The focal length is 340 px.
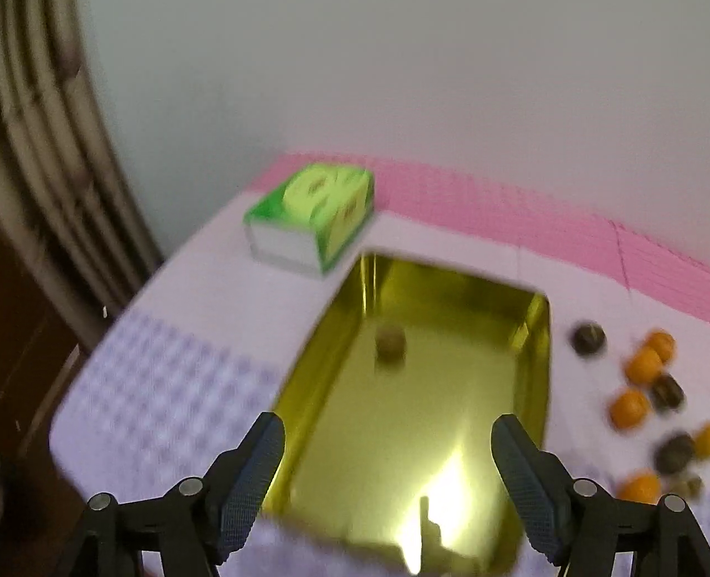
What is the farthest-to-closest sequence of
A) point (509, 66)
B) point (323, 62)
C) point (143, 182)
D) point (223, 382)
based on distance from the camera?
1. point (143, 182)
2. point (323, 62)
3. point (509, 66)
4. point (223, 382)

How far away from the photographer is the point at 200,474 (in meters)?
0.225

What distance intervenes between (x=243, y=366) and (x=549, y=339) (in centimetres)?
26.3

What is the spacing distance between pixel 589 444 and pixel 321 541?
0.224m

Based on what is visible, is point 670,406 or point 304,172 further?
point 304,172

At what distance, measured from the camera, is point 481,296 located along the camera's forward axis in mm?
299

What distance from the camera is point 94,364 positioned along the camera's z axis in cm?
30.5

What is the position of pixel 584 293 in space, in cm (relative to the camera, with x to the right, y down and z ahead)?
(25.7, 0.0, 32.3)

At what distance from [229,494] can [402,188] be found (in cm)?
46.0

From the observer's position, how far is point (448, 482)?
213 millimetres

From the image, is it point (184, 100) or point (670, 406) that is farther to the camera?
point (184, 100)

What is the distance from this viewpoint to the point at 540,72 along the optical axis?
31.4 cm

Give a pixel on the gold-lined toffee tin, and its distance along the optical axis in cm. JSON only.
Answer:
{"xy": [543, 372], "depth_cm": 22.6}

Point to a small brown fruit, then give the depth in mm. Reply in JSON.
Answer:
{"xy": [390, 341], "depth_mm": 277}

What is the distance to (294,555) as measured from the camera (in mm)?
182

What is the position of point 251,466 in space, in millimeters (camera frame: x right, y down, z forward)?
(-29, 47, 80)

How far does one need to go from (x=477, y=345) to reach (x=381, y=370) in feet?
0.295

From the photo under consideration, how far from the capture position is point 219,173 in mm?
702

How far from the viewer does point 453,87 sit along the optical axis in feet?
1.299
